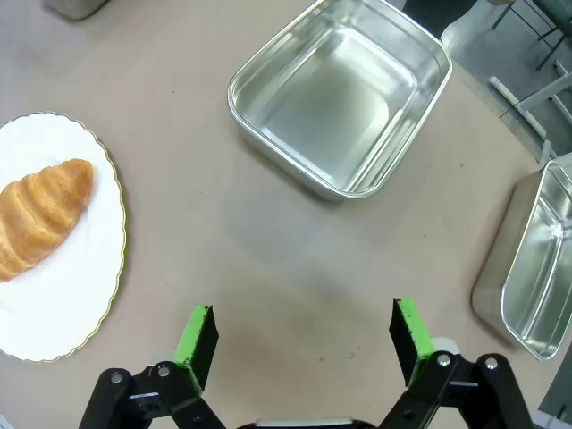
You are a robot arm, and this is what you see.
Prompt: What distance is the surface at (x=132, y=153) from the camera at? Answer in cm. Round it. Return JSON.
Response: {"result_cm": 25}

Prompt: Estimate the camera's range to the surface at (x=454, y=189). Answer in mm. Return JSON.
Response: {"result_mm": 280}

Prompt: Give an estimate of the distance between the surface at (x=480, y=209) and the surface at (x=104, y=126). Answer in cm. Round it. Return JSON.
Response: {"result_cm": 36}

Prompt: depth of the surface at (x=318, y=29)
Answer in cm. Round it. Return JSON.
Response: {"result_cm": 26}

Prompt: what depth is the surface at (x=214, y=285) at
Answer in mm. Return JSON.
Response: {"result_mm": 242}

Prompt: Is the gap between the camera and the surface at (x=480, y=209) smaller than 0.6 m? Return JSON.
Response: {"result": true}

